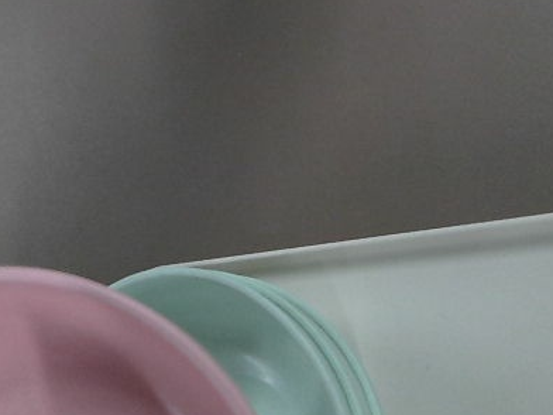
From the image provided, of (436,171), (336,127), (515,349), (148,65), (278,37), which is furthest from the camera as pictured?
(148,65)

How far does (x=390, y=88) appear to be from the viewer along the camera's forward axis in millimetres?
310

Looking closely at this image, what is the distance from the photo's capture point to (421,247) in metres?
0.288

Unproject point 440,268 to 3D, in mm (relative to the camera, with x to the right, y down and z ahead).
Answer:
(70, 26, 285)

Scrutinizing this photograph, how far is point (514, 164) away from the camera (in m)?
0.283

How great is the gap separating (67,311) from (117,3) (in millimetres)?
249

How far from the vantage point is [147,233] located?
13.70 inches

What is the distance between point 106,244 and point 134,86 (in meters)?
0.092

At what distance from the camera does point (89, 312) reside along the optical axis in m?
0.194

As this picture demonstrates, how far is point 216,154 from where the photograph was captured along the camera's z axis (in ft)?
1.115

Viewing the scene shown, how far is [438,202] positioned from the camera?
292 millimetres

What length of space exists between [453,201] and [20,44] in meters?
0.290

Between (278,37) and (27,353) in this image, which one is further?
(278,37)

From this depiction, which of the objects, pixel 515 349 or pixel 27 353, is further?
pixel 515 349

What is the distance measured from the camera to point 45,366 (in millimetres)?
197

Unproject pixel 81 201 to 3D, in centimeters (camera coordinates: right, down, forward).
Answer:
(-11.2, -0.4, 36.9)

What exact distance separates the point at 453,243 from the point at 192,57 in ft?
0.566

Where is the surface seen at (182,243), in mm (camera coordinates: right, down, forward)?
(-49, 19, 338)

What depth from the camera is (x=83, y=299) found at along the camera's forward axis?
193mm

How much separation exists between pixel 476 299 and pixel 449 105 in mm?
87

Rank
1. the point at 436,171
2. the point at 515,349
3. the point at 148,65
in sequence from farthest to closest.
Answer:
the point at 148,65 > the point at 436,171 > the point at 515,349

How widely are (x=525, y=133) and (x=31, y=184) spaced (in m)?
0.274

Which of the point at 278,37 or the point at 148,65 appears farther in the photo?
the point at 148,65
